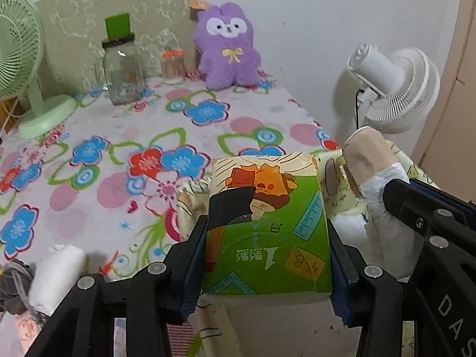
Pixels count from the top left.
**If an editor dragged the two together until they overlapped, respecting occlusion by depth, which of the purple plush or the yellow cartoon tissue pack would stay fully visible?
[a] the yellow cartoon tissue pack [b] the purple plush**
[a]

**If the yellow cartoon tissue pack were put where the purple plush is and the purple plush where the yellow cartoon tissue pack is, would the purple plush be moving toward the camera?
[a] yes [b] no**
[a]

